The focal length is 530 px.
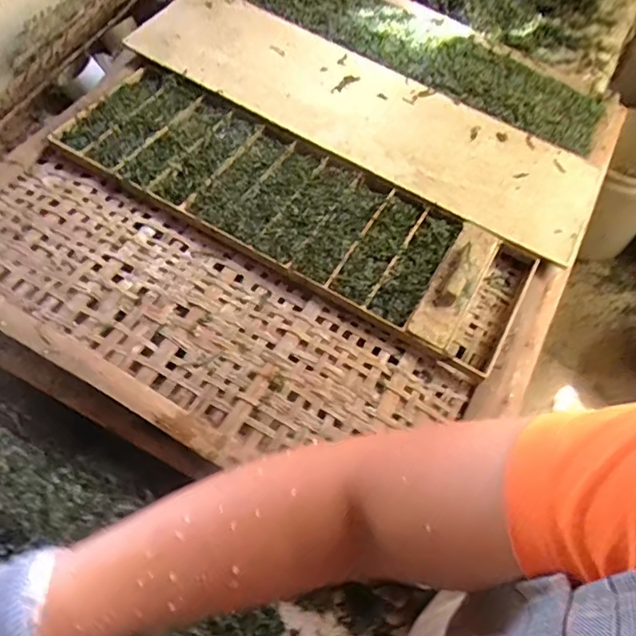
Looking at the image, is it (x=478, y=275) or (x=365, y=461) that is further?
(x=478, y=275)

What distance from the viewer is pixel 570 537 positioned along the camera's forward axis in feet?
0.67

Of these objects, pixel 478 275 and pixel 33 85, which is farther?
pixel 33 85

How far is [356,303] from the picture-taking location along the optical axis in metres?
0.71

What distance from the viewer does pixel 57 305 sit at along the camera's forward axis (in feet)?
2.22

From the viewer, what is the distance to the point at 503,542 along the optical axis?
224 millimetres

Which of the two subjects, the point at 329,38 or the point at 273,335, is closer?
the point at 273,335

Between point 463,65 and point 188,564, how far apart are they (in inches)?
36.60

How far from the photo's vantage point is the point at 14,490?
1.987 feet

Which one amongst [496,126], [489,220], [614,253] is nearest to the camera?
[489,220]

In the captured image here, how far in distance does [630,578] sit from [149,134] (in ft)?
2.67

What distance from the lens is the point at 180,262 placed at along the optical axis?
728 millimetres

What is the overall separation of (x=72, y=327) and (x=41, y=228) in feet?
0.55

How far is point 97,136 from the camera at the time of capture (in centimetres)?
79.6

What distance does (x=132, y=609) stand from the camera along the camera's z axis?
270mm

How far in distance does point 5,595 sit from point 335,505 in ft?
0.57

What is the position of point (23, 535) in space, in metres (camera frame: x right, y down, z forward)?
(-0.318, 0.235, 0.575)

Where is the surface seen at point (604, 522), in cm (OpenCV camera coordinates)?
(10.4, 7.4, 19.4)

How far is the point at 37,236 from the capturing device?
724 mm

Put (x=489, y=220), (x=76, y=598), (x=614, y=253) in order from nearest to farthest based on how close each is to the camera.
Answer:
(x=76, y=598) → (x=489, y=220) → (x=614, y=253)

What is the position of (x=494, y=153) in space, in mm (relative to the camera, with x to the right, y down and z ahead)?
(281, -261, 847)

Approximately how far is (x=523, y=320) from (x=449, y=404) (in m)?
0.20

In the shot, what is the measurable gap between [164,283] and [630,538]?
2.041 ft
